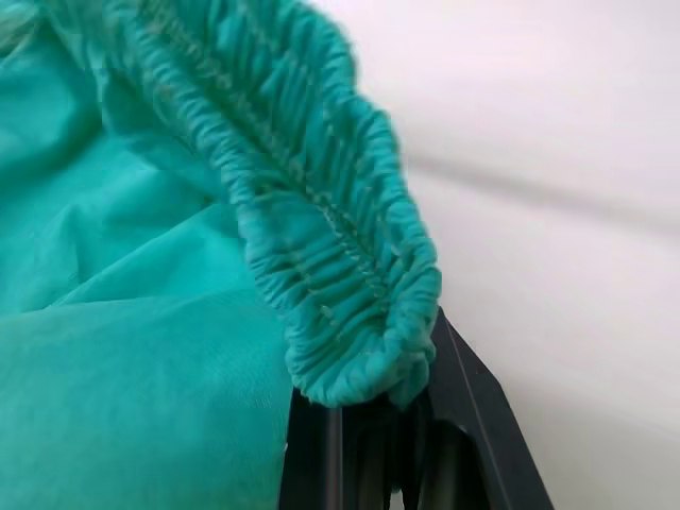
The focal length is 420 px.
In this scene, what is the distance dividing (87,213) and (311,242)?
8.8 cm

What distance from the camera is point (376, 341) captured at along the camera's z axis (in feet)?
0.208

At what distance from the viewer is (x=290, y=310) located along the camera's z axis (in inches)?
2.57

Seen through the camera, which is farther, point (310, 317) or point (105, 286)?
point (105, 286)

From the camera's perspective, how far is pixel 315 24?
2.59 inches

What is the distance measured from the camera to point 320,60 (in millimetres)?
67

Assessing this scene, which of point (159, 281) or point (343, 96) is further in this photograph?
point (159, 281)

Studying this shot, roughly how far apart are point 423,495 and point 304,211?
49 mm

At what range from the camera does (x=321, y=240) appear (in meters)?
0.070

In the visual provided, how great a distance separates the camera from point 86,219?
0.399 feet

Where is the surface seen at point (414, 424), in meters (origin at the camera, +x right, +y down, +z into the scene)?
(0.012, 0.025, 0.062)

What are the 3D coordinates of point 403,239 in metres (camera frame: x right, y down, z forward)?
(0.010, -0.002, 0.062)

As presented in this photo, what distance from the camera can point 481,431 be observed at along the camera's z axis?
0.058m

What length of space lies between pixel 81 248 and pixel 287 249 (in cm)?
8.3

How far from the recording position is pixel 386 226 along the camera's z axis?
64mm

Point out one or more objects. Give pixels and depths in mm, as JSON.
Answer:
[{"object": "folded waistband", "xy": [351, 309], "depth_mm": 65}]

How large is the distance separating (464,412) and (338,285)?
2.6cm
